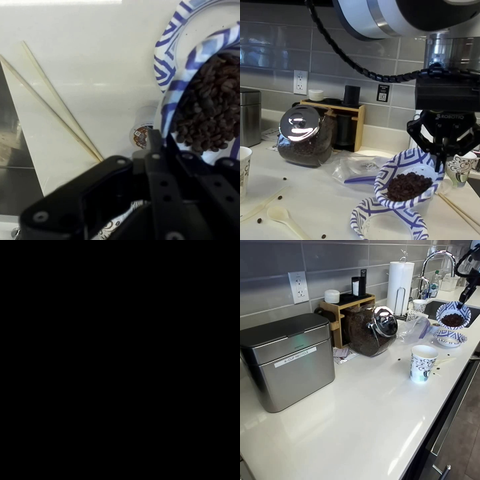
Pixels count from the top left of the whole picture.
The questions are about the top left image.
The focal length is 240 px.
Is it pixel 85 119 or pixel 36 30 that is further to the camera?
pixel 85 119

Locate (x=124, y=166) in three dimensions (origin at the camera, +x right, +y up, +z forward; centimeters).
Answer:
(0.2, -2.2, 11.6)

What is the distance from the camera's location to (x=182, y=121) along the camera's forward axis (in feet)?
0.590

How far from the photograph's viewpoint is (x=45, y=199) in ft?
0.304

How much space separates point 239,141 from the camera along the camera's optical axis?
0.214 metres

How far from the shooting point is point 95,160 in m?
0.392

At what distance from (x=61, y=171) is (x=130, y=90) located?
0.643 ft

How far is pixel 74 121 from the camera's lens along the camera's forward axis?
35.2 cm

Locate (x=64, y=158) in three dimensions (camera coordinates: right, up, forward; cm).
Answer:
(-9.0, -6.3, 39.8)

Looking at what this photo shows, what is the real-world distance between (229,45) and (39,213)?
13.9 cm

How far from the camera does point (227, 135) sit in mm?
203

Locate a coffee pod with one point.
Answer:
(140, 136)

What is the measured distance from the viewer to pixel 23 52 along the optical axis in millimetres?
301

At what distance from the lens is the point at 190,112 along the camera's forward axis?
0.179m

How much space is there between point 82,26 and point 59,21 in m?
0.027

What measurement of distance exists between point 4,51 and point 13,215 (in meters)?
0.454

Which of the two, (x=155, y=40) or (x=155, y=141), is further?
(x=155, y=40)

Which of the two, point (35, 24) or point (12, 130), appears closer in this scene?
point (35, 24)
